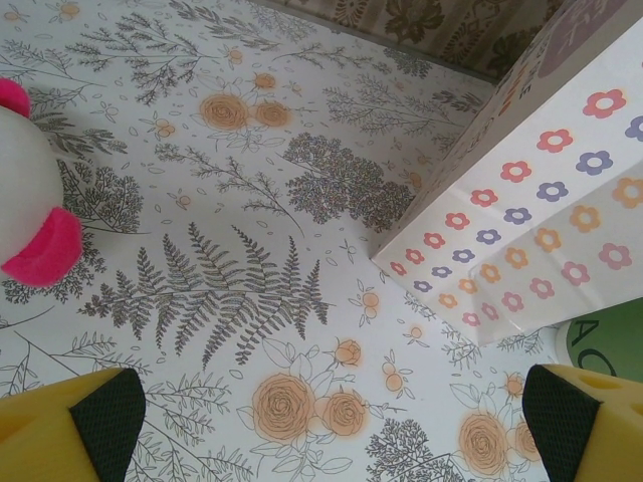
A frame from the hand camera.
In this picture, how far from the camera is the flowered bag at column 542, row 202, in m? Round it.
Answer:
0.21 m
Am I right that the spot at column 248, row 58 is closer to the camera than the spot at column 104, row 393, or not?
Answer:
no
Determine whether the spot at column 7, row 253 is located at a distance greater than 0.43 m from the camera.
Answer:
no
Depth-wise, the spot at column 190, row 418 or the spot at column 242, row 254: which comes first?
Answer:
the spot at column 190, row 418
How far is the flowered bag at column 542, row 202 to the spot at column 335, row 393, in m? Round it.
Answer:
0.17 m
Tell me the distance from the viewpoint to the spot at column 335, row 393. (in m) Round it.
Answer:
0.26 m
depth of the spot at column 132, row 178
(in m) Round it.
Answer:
0.28 m
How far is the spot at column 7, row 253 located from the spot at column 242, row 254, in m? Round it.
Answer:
0.13 m
